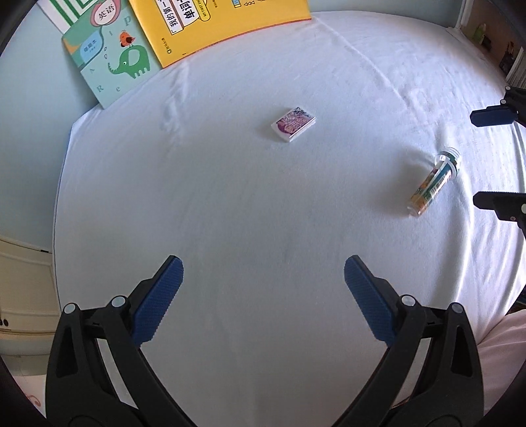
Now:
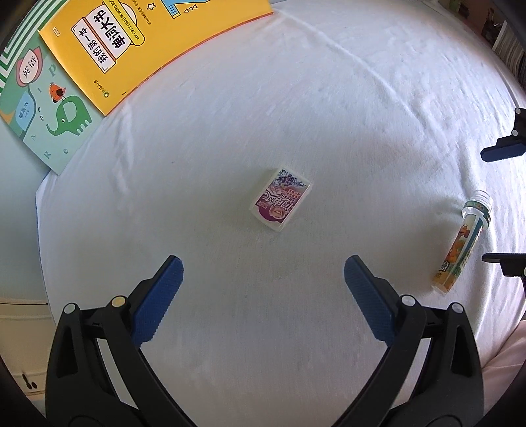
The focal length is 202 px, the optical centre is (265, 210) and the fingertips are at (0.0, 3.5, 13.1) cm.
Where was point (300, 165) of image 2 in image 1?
[310, 107]
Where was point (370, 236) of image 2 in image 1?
[355, 159]
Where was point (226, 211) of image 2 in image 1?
[254, 125]
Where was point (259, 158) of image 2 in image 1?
[283, 101]
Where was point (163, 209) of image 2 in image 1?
[206, 125]
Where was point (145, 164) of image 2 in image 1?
[197, 98]
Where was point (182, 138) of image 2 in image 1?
[230, 85]
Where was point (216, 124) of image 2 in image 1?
[256, 80]
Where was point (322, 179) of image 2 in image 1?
[323, 119]
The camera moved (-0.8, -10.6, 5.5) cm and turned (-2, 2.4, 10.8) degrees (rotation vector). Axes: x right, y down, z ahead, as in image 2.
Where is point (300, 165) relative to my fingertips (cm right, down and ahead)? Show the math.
In image 1: (310, 107)
Lens distortion: too large to triangulate
Depth ≈ 17.4 cm
Right of the camera ≈ 3.1 cm
Down from the camera ≈ -4.0 cm
Offset = (right, down, depth) - fingertips = (3.1, -4.0, 17.4) - (0.0, 3.5, 13.1) = (3.1, -7.5, 4.3) cm
Between the fingers? no
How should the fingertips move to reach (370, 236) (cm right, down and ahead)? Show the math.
In image 1: (355, 159)
Lens distortion: too large to triangulate
Depth ≈ 15.9 cm
Right of the camera ≈ 9.3 cm
Down from the camera ≈ 2.4 cm
Offset = (right, down, depth) - fingertips = (9.3, 2.4, 15.9) - (0.0, 3.5, 13.1) = (9.3, -1.1, 2.8) cm
Between the fingers? no
